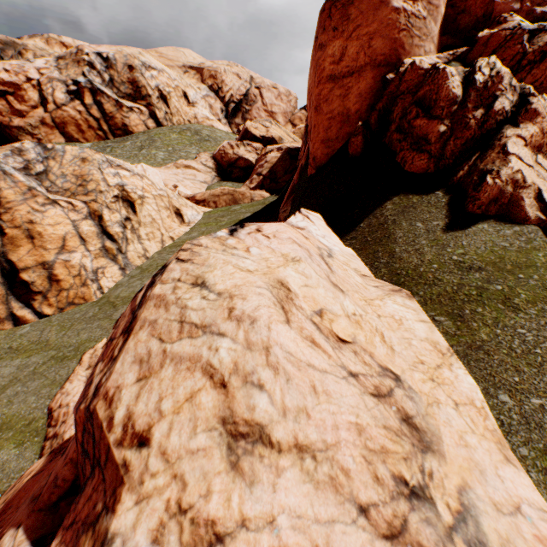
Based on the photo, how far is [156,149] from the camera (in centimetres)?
4056

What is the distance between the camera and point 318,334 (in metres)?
2.78

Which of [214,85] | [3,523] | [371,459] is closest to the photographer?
[371,459]

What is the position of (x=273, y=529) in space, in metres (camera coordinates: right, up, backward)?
(0.00, -1.71, -1.83)

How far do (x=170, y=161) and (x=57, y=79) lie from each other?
89.8ft

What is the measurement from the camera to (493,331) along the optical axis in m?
3.51

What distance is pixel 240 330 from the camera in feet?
7.97

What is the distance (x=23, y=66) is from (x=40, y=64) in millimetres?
2545

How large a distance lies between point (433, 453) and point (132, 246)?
17029mm

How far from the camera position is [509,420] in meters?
2.81

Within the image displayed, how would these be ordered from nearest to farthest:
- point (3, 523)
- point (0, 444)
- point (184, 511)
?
point (184, 511), point (3, 523), point (0, 444)

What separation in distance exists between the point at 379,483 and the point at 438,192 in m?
5.53

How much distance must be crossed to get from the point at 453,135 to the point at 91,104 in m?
57.8

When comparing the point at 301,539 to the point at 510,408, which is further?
the point at 510,408

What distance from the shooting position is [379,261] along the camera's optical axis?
16.8 ft

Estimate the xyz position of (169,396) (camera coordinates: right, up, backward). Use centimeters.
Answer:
(-84, -99, -221)

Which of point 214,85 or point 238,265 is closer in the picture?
point 238,265

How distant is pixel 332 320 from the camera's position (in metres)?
3.06

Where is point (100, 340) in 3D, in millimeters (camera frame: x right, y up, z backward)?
(-6654, -2580, -10516)

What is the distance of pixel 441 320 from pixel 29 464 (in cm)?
989

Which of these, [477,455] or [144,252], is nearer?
[477,455]

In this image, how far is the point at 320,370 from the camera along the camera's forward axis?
248 cm

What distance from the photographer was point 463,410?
2822mm
